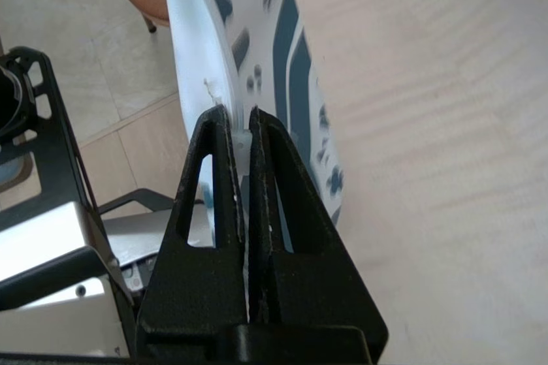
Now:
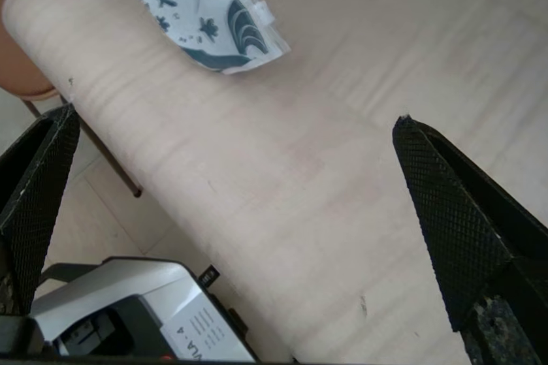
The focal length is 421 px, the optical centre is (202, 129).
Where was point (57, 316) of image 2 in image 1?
[139, 242]
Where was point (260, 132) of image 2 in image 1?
[533, 263]
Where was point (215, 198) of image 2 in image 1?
[448, 333]
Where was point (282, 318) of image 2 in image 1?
out of view
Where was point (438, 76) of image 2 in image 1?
out of view
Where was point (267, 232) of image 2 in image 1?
out of view
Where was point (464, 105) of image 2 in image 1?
out of view
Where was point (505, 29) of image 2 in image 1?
out of view
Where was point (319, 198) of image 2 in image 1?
out of view
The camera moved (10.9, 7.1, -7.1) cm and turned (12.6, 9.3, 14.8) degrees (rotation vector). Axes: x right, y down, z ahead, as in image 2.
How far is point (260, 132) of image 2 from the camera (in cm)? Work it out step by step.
In image 1: (533, 263)
Lens distortion: too large to triangulate
Estimated depth ≈ 28.6 cm
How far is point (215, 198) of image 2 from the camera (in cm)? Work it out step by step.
In image 1: (448, 333)
Lens distortion: too large to triangulate
Estimated depth ≈ 27.2 cm
